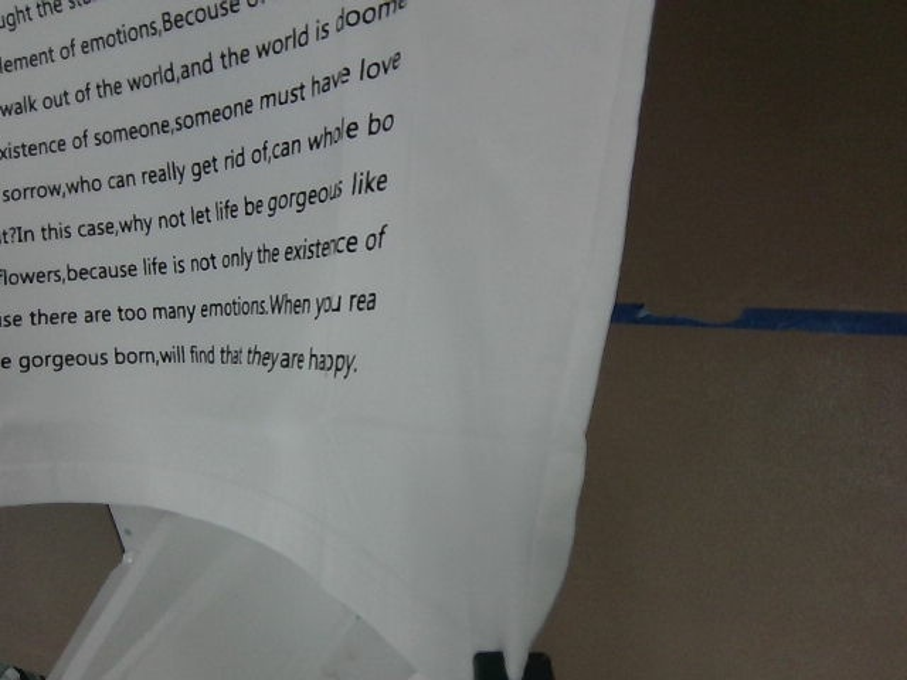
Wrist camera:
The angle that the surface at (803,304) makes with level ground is 0 degrees.
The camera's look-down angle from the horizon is 62 degrees.
